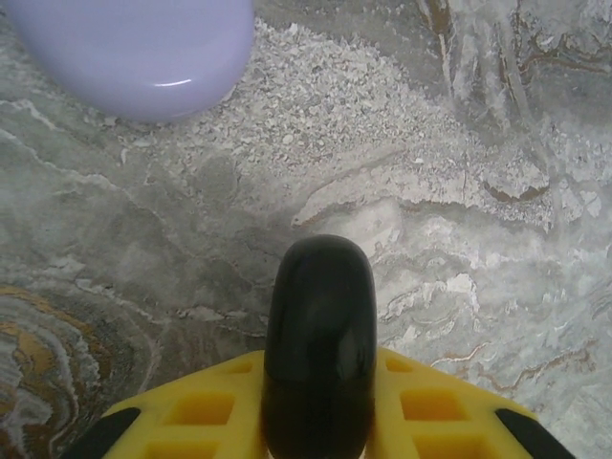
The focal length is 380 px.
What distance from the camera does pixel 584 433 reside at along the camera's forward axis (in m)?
0.169

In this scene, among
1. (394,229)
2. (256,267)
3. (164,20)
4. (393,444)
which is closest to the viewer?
(393,444)

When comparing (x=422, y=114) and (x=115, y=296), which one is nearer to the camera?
(x=115, y=296)

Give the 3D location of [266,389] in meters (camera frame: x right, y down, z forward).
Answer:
(-0.006, 0.027, 0.064)

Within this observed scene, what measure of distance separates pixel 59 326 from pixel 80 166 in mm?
37

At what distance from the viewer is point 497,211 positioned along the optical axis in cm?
14.8

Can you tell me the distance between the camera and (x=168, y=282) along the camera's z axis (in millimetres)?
95

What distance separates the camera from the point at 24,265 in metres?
0.082

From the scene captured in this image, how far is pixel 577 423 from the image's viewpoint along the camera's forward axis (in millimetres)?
167

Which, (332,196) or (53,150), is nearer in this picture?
(53,150)

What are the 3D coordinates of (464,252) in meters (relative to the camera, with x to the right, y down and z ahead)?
(0.060, 0.009, 0.140)

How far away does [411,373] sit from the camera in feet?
0.237

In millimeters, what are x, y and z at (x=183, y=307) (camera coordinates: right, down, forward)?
(-31, 20, 96)

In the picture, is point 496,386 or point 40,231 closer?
point 40,231

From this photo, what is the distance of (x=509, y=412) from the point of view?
2.38 inches

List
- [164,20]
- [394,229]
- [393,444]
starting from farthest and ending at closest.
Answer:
[394,229], [164,20], [393,444]

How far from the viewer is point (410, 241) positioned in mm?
129

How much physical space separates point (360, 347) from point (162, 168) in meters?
0.066

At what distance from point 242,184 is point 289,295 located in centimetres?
4.8

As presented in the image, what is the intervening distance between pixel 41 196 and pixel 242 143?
1.95 inches

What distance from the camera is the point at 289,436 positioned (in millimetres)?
61

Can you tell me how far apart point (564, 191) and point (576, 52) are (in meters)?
0.068

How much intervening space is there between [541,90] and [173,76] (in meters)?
0.159
